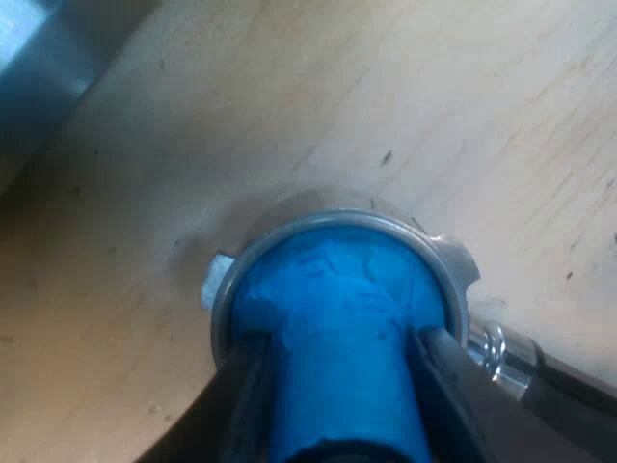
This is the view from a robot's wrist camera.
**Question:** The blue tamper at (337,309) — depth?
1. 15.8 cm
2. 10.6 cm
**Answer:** 2. 10.6 cm

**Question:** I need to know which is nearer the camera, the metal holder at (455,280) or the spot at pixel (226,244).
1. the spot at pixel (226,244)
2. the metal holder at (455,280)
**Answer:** 2. the metal holder at (455,280)

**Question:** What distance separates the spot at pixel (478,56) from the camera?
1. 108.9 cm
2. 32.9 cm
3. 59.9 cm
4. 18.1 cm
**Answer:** 4. 18.1 cm

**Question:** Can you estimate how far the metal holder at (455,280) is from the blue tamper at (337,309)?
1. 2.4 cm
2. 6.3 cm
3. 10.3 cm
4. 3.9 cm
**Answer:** 4. 3.9 cm

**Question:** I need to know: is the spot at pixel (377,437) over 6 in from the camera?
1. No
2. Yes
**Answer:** 1. No

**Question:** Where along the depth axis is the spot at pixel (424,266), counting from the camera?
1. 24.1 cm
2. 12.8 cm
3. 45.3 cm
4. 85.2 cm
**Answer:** 2. 12.8 cm

